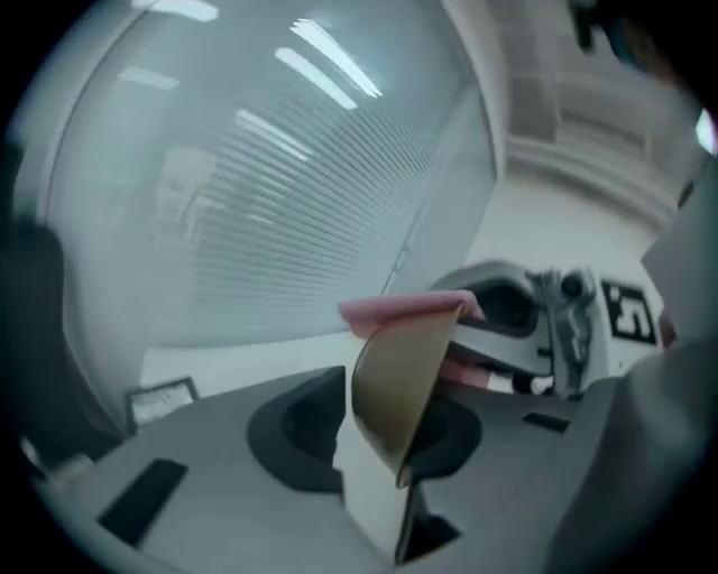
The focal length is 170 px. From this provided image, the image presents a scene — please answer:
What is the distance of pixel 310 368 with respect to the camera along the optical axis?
0.427 metres

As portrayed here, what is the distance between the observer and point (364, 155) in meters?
0.403

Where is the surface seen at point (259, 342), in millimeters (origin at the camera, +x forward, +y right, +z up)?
(450, -300, -170)

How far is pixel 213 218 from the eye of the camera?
10.40 inches

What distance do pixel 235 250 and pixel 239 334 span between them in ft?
0.780

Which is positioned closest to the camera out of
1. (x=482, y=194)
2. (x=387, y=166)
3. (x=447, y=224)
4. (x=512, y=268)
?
(x=512, y=268)

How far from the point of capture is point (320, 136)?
0.312 m

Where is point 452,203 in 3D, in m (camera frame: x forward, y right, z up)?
(0.821, 0.517, 0.461)

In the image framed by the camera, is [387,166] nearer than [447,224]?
Yes

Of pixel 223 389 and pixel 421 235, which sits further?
pixel 421 235

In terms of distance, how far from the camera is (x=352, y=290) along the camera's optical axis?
2.069ft

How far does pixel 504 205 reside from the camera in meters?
1.246

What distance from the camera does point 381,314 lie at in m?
0.100

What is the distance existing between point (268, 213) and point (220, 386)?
1.278ft

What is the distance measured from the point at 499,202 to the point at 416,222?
53.20 inches

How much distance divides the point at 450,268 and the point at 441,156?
0.819m

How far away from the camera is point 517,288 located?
0.103m
